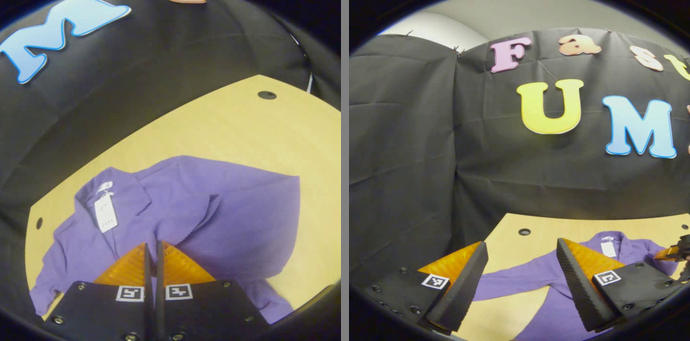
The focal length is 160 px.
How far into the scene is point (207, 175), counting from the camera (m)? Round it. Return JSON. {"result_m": 0.24}
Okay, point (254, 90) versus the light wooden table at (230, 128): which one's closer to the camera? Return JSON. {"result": "light wooden table at (230, 128)"}
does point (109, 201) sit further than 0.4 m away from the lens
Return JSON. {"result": false}
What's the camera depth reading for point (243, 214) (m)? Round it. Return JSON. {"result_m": 0.18}
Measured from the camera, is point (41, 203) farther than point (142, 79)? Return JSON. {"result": true}
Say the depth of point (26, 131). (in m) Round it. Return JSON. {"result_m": 0.31}
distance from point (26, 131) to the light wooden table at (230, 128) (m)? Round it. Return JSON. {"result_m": 0.57}
